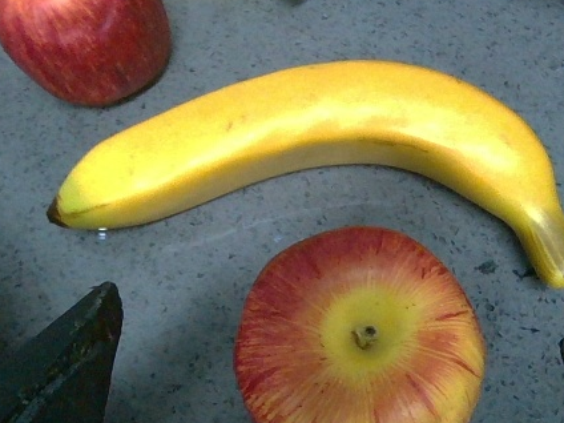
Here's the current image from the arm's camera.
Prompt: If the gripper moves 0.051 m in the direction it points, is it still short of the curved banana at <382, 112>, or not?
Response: yes

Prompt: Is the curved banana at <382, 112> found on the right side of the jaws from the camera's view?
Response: yes

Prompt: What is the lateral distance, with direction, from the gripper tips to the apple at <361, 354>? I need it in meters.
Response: 0.009 m to the right

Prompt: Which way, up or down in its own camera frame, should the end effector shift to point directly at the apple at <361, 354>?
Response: down

